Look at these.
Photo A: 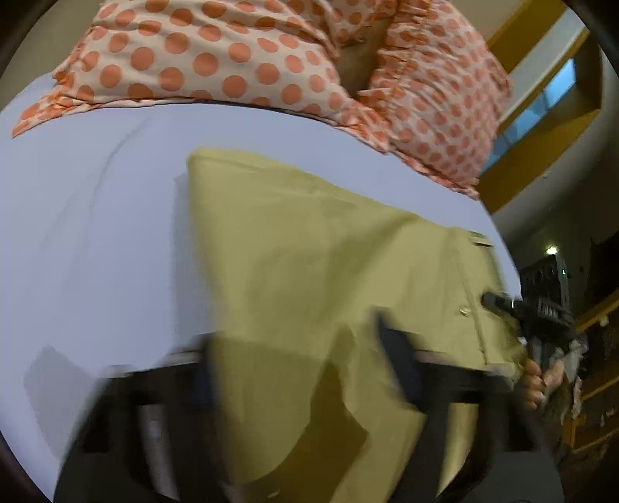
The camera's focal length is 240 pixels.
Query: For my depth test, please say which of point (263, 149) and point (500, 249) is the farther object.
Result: Point (500, 249).
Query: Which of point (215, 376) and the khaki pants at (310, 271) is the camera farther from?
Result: The khaki pants at (310, 271).
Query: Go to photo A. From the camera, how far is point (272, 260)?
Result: Approximately 131 mm.
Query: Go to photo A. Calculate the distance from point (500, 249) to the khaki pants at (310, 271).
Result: Approximately 648 mm.
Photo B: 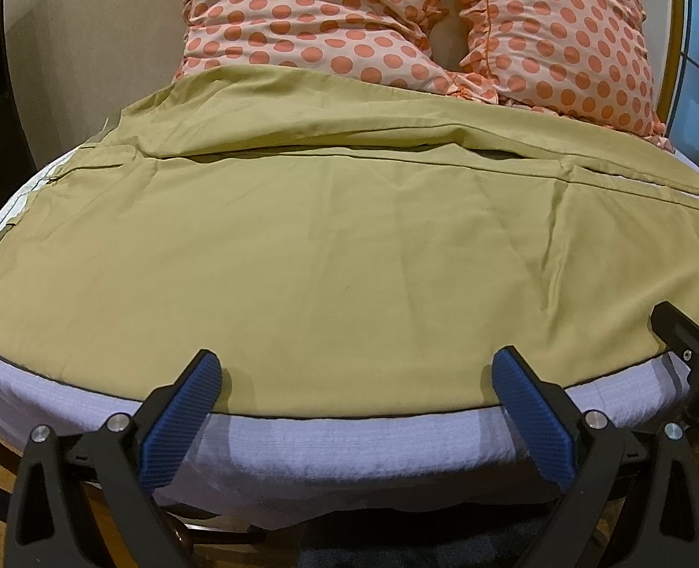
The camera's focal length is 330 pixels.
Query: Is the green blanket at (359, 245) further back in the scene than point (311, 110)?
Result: No.
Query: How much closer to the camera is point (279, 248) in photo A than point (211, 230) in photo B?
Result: 38 mm.
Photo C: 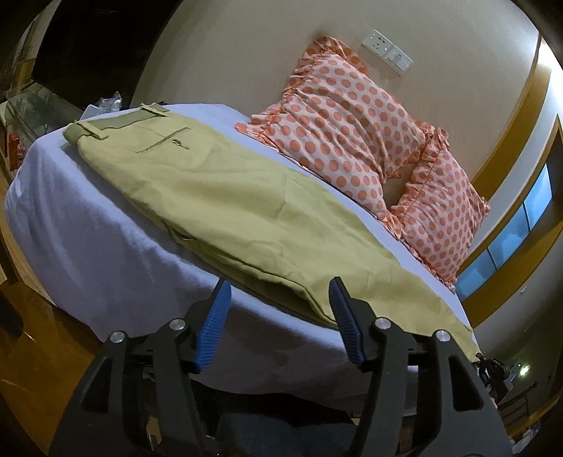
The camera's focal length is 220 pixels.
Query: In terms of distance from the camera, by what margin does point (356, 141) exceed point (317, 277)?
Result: Approximately 315 mm.
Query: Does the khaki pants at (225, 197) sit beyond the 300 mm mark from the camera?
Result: No.
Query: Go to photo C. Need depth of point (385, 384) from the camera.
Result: Approximately 45 mm.
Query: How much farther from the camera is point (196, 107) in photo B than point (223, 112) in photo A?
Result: 132 mm.
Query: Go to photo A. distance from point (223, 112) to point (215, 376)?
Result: Approximately 246 mm.
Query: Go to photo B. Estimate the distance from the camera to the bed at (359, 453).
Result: Approximately 94 mm.
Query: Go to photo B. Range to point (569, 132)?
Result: Approximately 261 mm.
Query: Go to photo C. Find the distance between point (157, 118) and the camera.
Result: Approximately 234 mm.
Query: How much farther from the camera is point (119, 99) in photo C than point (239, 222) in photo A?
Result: 309 mm.
